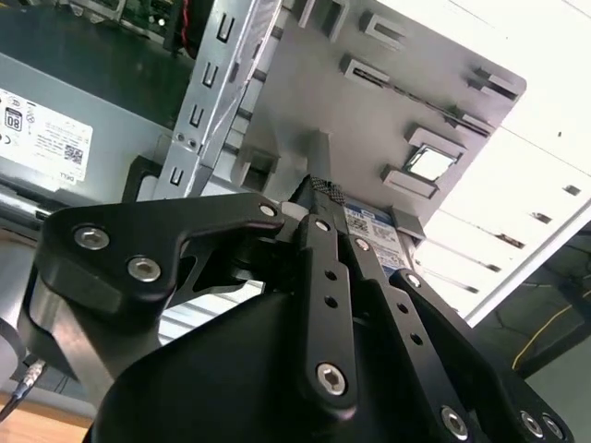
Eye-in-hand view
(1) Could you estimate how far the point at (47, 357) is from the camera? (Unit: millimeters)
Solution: 83 millimeters
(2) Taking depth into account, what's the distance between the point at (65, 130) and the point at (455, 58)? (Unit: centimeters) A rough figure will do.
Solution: 30 centimeters
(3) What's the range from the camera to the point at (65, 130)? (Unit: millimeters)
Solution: 205 millimeters
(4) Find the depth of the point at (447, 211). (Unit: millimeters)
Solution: 404 millimeters
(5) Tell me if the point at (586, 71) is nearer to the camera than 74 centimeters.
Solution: yes
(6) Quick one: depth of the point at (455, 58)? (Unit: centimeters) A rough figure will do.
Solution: 31 centimeters
